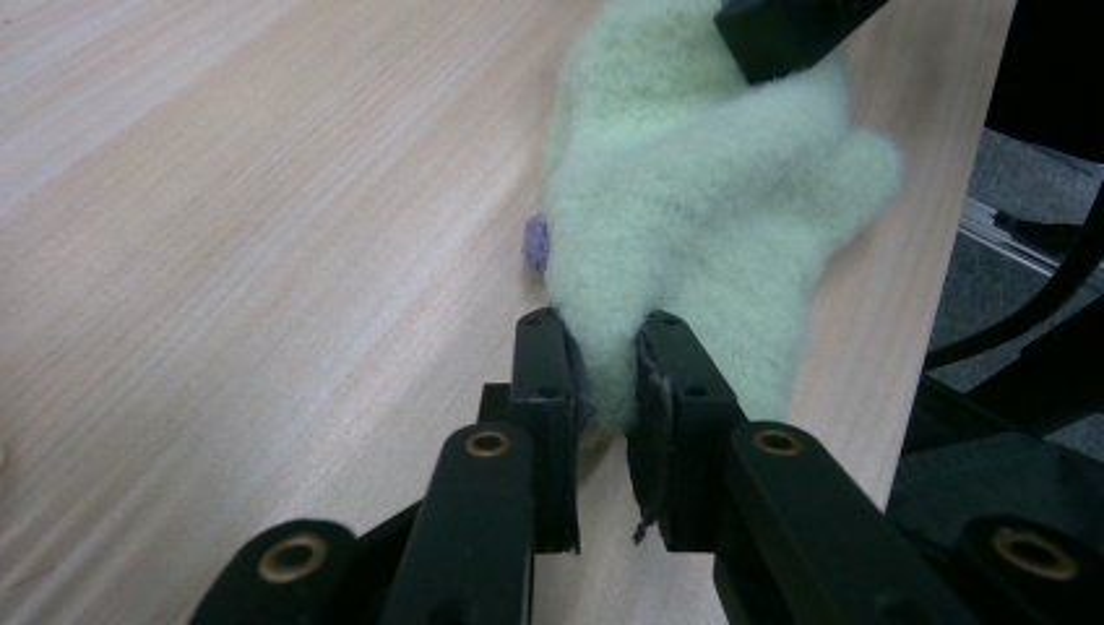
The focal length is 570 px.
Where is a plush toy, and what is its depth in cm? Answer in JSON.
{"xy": [719, 178], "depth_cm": 10.3}
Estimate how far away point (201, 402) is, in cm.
10.7
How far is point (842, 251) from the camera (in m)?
0.146
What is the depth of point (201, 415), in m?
0.106
